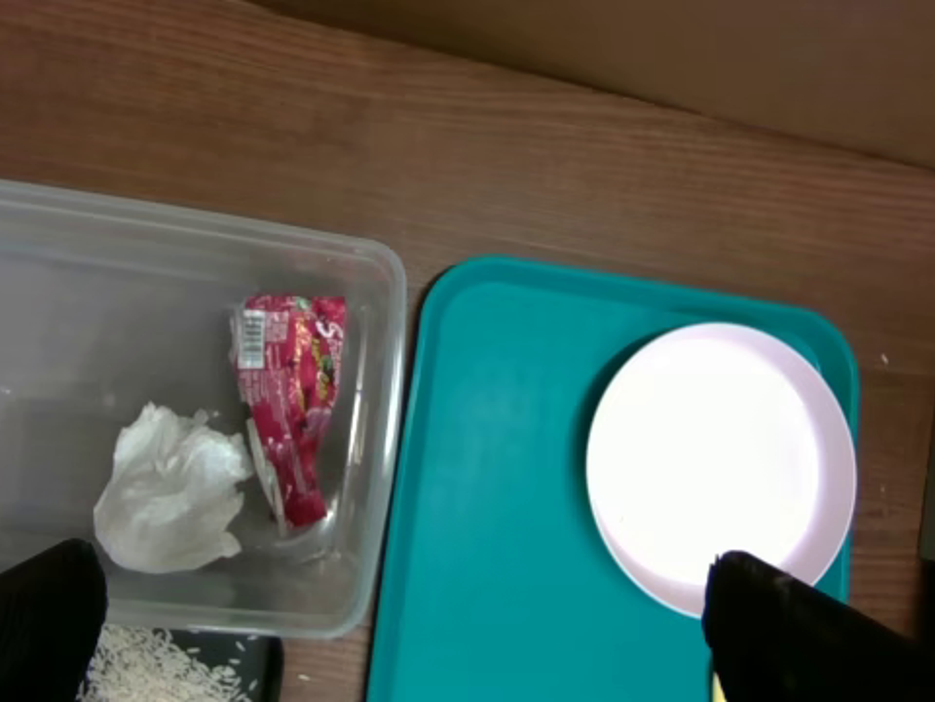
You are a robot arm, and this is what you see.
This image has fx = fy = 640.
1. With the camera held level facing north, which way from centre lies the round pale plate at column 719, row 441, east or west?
east
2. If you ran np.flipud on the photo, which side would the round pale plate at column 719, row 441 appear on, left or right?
right
